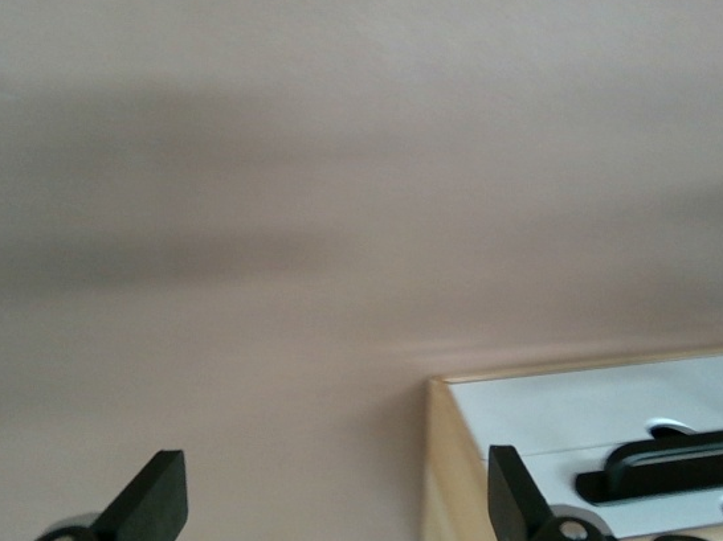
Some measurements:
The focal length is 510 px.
Q: Quick one: depth of the point at x=621, y=4?
A: 38.2 cm
Q: So how far away from us is the point at x=98, y=56 in this picture?
A: 34.9 cm
Q: Find the distance between the point at x=713, y=66 and the camera.
A: 41.1 cm
